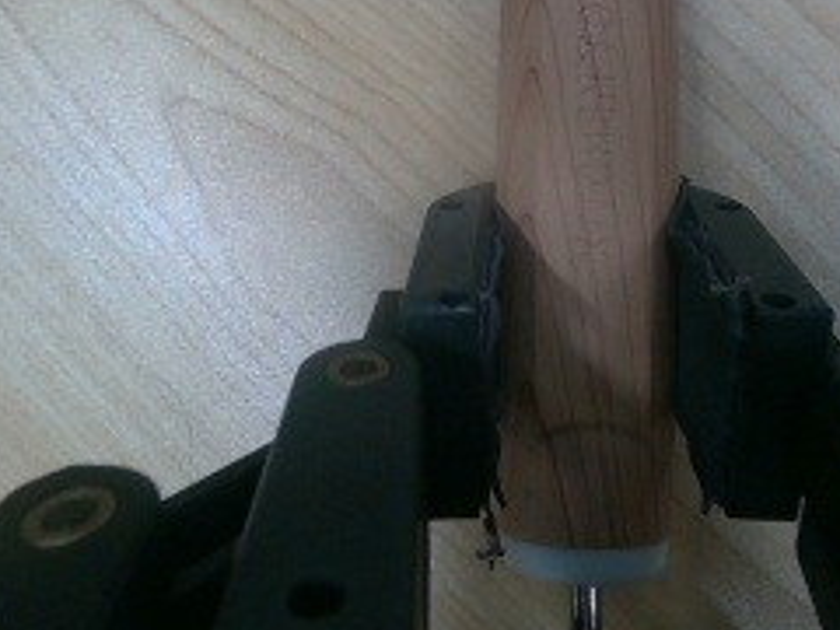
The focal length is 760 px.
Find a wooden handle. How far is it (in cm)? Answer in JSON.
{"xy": [586, 103], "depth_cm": 8.8}
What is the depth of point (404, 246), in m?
0.114
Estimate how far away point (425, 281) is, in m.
0.079
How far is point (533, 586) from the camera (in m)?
0.095
